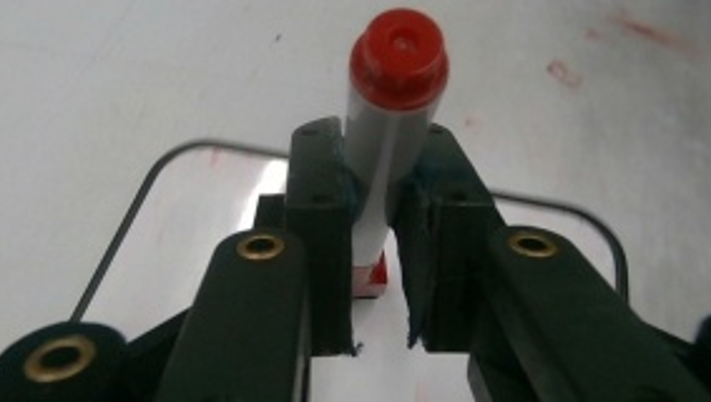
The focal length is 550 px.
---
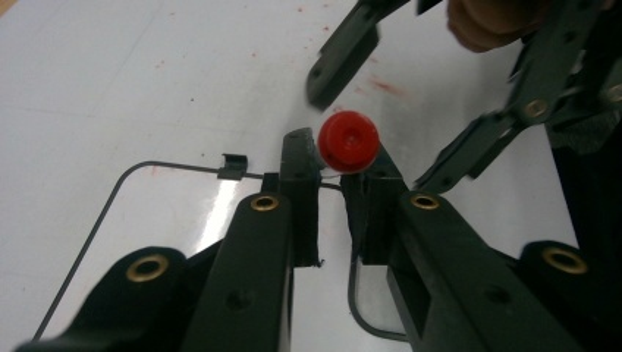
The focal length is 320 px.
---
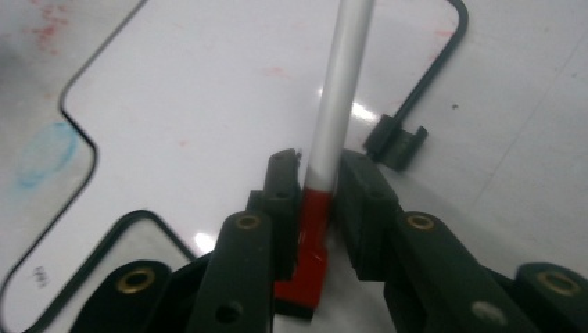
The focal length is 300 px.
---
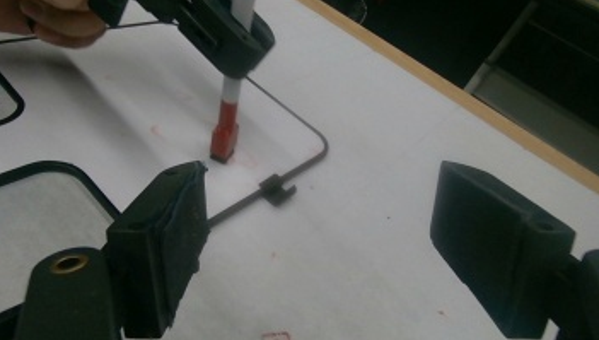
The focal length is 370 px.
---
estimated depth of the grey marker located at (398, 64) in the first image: 7 centimetres
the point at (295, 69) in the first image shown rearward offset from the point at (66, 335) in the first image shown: 16 centimetres
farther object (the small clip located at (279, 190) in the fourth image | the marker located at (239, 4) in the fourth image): the small clip
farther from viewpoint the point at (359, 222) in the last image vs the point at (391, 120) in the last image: the point at (391, 120) in the last image
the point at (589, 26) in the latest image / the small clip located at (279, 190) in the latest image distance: 156 centimetres
